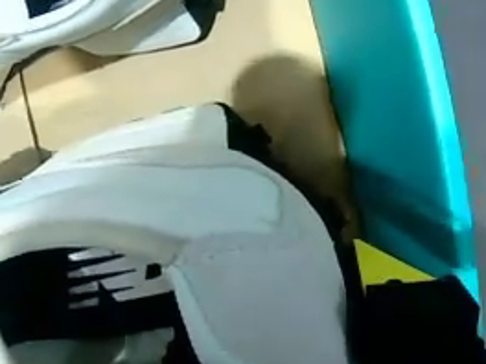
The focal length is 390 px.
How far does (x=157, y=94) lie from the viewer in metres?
0.242

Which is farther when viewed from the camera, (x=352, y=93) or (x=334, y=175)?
(x=334, y=175)

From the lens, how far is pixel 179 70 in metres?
0.238

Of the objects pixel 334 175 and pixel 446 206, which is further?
pixel 334 175

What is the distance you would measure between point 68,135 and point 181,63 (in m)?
0.094

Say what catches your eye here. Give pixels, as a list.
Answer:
- shoe (78, 285)

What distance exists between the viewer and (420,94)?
114 mm

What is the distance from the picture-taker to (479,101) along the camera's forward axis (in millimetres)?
248

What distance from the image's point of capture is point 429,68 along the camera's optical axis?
10.8 cm

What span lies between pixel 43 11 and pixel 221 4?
0.369ft

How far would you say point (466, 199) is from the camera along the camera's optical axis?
12.0 centimetres

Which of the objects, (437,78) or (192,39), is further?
(192,39)

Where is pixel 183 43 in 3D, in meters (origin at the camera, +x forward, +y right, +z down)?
(0.224, -0.038, -0.082)

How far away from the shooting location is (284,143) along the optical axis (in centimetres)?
24.8

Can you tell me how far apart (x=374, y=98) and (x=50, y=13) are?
148 millimetres

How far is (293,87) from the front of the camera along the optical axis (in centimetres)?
24.0

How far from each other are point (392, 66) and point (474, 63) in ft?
0.549

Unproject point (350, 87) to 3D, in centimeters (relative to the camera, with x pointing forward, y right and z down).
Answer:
(19.2, 5.6, -4.9)
